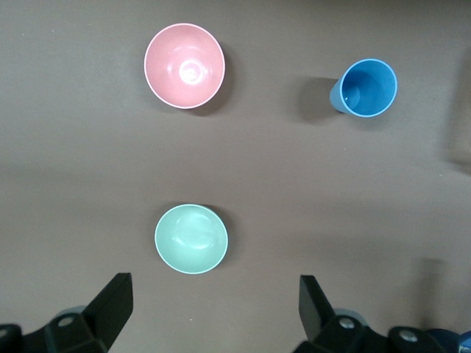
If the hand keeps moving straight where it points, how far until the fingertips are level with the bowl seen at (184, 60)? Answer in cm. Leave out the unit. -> 38
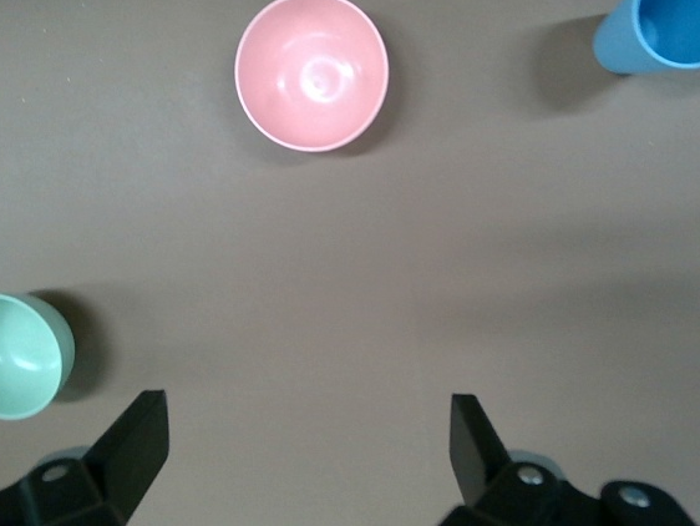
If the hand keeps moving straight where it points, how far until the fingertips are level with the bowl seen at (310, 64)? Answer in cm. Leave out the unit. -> 32
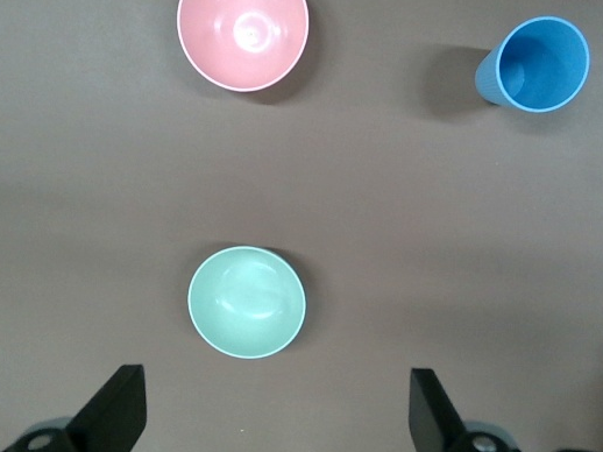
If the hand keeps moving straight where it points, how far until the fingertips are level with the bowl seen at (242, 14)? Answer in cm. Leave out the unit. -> 37
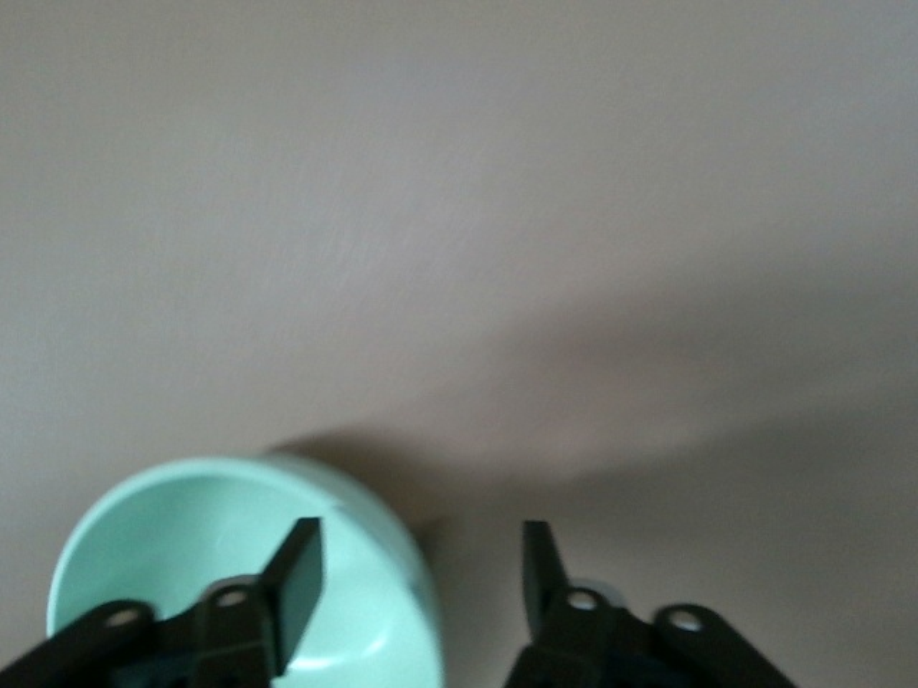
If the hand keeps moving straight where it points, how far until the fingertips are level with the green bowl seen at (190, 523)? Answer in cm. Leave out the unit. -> 5
